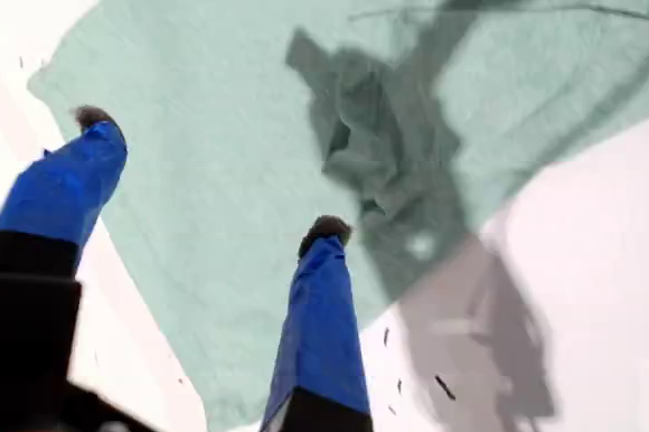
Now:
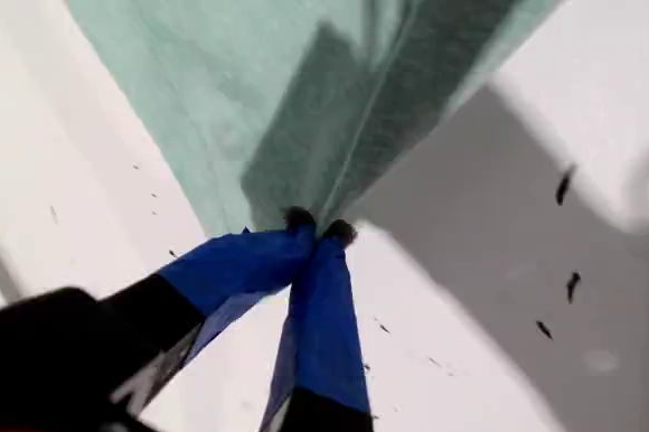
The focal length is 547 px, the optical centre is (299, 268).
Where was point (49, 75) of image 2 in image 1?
[91, 258]
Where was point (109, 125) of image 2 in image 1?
[129, 286]
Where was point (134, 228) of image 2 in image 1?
[141, 348]
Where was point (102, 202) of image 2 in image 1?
[118, 332]
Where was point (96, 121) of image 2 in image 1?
[121, 284]
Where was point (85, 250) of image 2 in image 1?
[101, 366]
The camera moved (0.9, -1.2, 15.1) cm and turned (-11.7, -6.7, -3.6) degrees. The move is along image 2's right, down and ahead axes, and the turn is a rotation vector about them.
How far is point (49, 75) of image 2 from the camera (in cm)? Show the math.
Same point in image 1: (91, 258)
Lens distortion: small
Without the rotation = (91, 258) rotated by (11.7, 6.7, 3.6) degrees = (162, 136)
Parallax in x = 162 - 49 = 113 px
Pixels from centre = 162 - 299 = -137 px
Depth = (focal length * move right - pixels from centre * move ahead) / parallax = (547 * 0.9 - (-137) * 15.1) / 113 = (492.3 - (-2068.7)) / 113 = 2561 / 113 = 22.7 cm
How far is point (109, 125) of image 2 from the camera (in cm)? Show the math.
Same point in image 1: (129, 286)
Lens distortion: small
Without the rotation = (129, 286) rotated by (11.7, 6.7, 3.6) degrees = (198, 166)
Parallax in x = 198 - 109 = 89 px
Pixels from centre = 198 - 299 = -101 px
Depth = (focal length * move right - pixels from centre * move ahead) / parallax = (547 * 0.9 - (-101) * 15.1) / 89 = (492.3 - (-1525.1)) / 89 = 2017.4 / 89 = 22.7 cm
